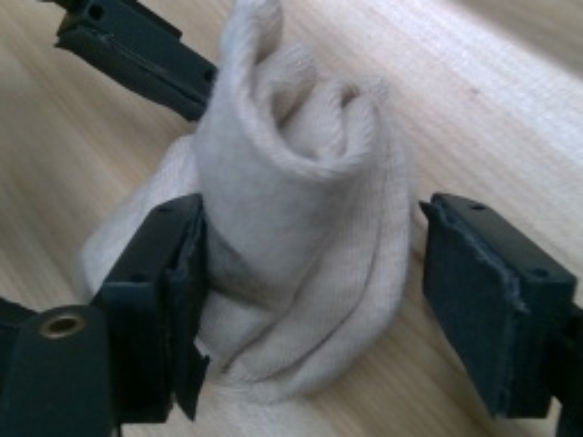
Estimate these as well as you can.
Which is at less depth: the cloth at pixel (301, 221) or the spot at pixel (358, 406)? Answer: the cloth at pixel (301, 221)
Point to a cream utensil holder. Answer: I can't see the cream utensil holder here.
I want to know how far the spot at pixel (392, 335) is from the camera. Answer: around 0.110 m
